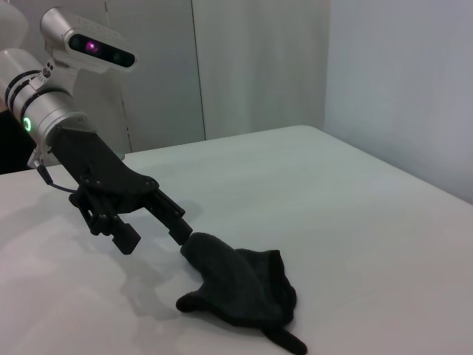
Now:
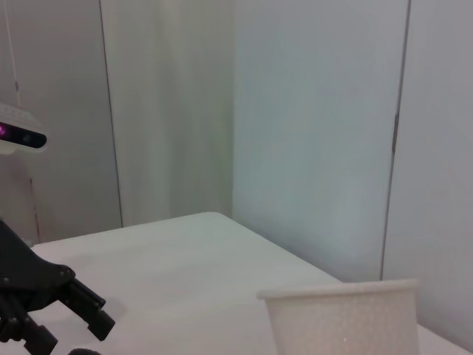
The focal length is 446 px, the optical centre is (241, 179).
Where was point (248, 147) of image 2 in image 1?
[345, 56]
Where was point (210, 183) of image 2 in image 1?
[296, 99]
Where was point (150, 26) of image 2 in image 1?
out of view
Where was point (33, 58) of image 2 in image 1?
out of view
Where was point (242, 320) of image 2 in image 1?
[342, 221]
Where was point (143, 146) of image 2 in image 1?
[227, 64]
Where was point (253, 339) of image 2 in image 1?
[354, 237]
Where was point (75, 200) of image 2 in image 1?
[162, 118]
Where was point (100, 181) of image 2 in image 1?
[185, 100]
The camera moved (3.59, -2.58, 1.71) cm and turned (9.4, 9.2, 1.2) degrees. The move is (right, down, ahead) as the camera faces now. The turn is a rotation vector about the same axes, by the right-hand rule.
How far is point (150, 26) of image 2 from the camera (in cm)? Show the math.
Same point in image 1: out of view, so can't triangulate
Estimated depth: about 150.2 cm
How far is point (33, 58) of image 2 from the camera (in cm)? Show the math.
Same point in image 1: out of view, so can't triangulate
Estimated depth: about 175.3 cm
